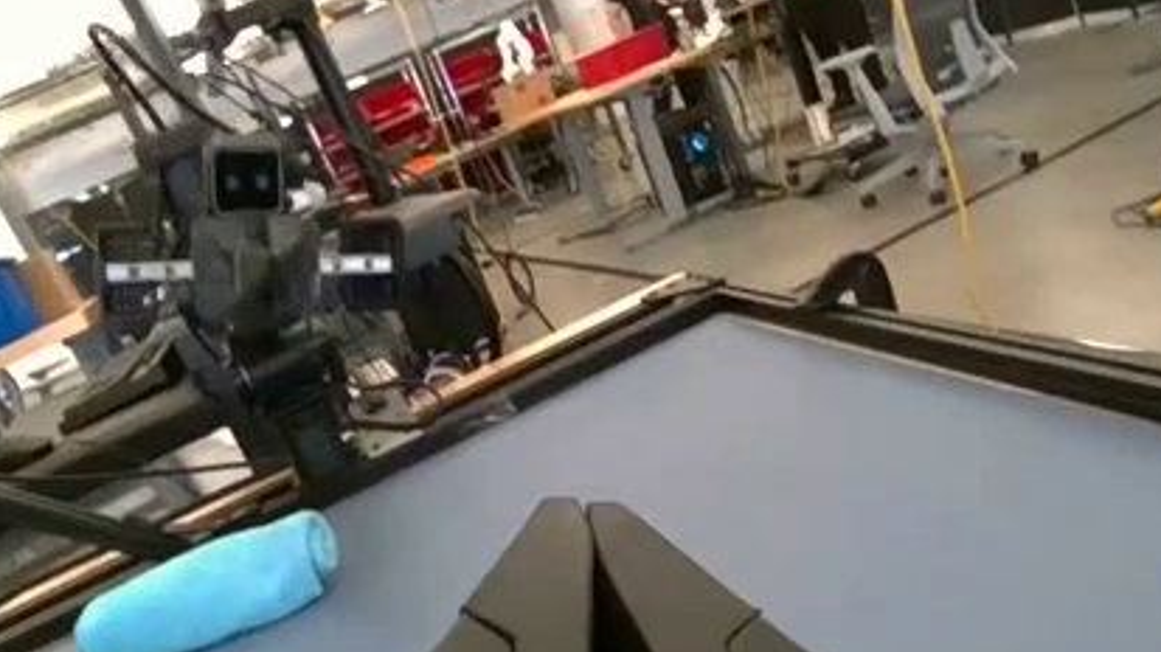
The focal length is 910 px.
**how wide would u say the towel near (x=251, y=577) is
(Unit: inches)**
2.5 inches, roughly.

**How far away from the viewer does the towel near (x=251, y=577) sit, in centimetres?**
Roughly 60.4 centimetres.

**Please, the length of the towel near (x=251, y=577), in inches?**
Around 7.3 inches, longest side.

